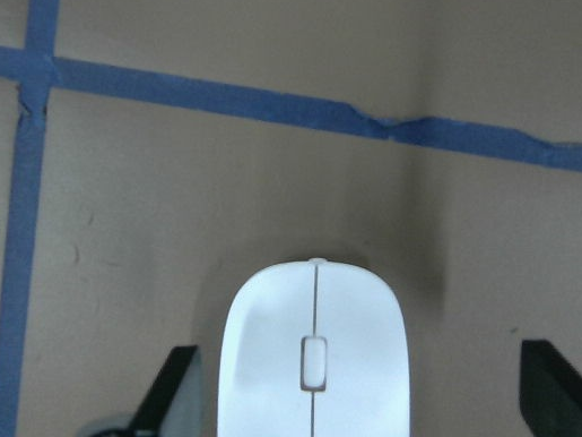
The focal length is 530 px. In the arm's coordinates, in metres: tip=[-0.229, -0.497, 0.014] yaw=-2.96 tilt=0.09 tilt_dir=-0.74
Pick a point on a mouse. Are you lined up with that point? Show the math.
Mouse: at (312, 358)
Spot straight below the gripper: (357, 354)
Offset right in the picture ≈ -0.013 m
Offset up in the picture ≈ 0.001 m
Picture right, in the arm's axes = (cos(yaw), sin(yaw)) = (cos(-2.96), sin(-2.96)) = (-0.984, -0.181)
Picture up, in the arm's axes = (-sin(yaw), cos(yaw)) = (0.181, -0.984)
Move = offset right × picture right + offset up × picture up = -0.013 × (-0.984, -0.181) + 0.001 × (0.181, -0.984) = (0.013, 0.001) m
Target = tip + move = (-0.229, -0.497) + (0.013, 0.001) = (-0.216, -0.496) m
Distance to move = √(0.013² + 0.001²) = 0.013 m
Lined up (within 0.02 m)? 0.013 < 0.02, so yes
